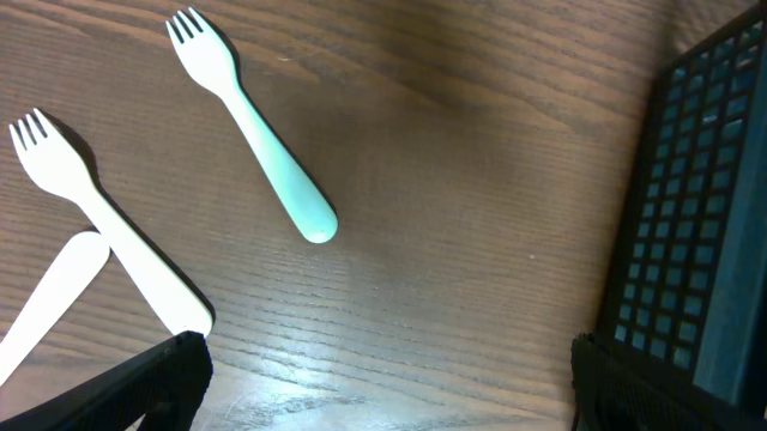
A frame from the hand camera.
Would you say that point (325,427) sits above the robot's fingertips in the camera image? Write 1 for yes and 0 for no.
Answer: 0.
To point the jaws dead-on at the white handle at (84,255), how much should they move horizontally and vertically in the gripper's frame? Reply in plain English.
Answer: The alignment correction needed for the white handle at (84,255) in the end effector's frame is 0.169 meters left and 0.043 meters down.
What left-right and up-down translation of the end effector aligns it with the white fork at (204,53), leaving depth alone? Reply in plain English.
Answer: For a straight-on approach to the white fork at (204,53), shift the end effector 0.103 meters left and 0.059 meters up.
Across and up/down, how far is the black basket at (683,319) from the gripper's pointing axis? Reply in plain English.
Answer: The sideways and vertical offset from the gripper's axis to the black basket at (683,319) is 0.139 meters right and 0.050 meters down.
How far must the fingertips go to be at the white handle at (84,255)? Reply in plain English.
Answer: The separation between the fingertips and the white handle at (84,255) measures 0.208 meters.
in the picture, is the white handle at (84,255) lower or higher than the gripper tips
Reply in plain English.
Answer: The white handle at (84,255) is higher in the picture.
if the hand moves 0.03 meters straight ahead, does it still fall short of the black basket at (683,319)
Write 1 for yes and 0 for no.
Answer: 1
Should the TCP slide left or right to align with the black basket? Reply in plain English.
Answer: Compared with the jaws, the black basket is off to the right.
